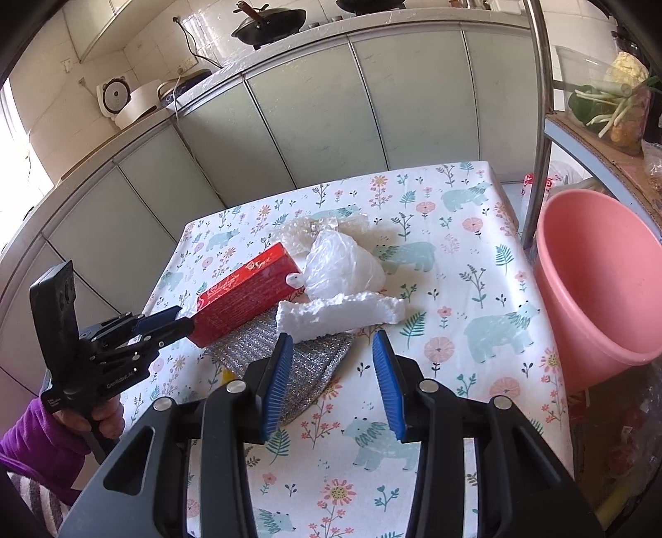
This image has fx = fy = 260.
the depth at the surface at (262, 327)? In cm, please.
That's 22.6 cm.
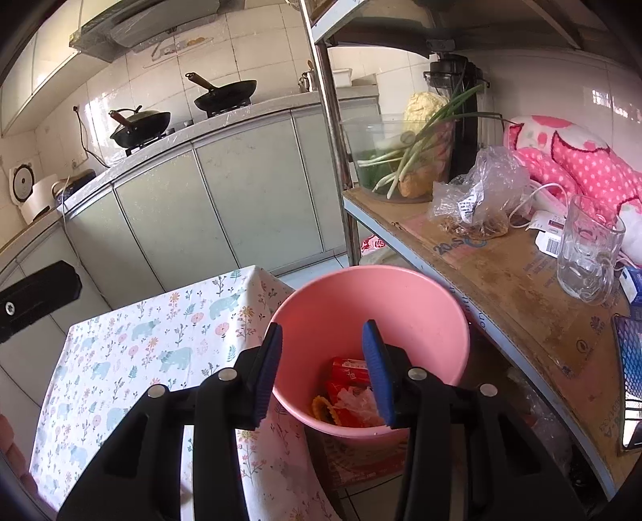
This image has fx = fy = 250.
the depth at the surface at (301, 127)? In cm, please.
That's 85.2 cm.
